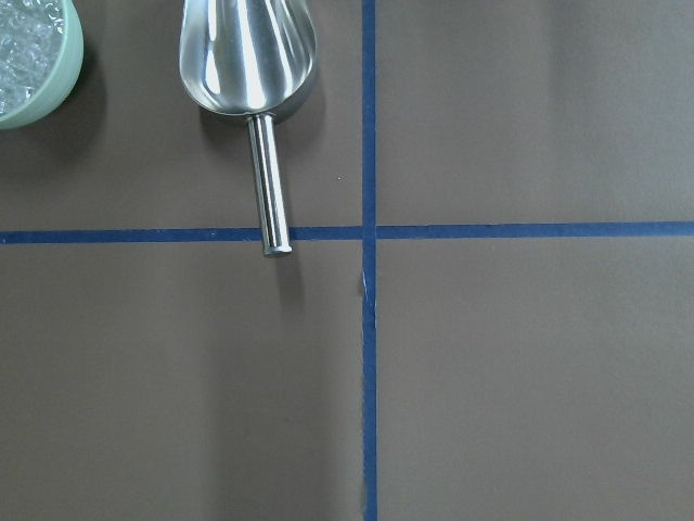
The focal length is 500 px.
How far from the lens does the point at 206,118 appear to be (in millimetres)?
386

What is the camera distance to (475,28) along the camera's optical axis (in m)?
0.373

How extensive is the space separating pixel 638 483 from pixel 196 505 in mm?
321

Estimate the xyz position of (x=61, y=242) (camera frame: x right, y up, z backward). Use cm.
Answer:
(-22.4, 1.3, -39.1)

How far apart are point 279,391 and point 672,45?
0.384 m

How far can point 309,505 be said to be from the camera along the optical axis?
371 mm

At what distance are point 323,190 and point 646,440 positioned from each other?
0.293m

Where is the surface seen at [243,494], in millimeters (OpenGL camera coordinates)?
(-78, -176, -374)

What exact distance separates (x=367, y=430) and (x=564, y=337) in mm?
158

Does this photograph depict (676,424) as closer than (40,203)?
Yes

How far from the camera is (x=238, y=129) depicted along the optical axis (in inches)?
15.12

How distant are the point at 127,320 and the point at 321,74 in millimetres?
240

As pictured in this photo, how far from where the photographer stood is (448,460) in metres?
0.364

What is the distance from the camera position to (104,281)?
15.26 inches

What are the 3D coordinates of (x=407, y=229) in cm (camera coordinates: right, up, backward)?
(4.4, 2.2, -37.2)

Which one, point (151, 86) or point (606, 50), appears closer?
point (606, 50)

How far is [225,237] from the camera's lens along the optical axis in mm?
382

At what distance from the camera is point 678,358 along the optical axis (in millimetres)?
355

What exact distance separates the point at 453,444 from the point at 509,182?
19.5 cm

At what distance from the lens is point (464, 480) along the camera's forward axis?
1.190ft

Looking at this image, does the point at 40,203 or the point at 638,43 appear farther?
the point at 40,203
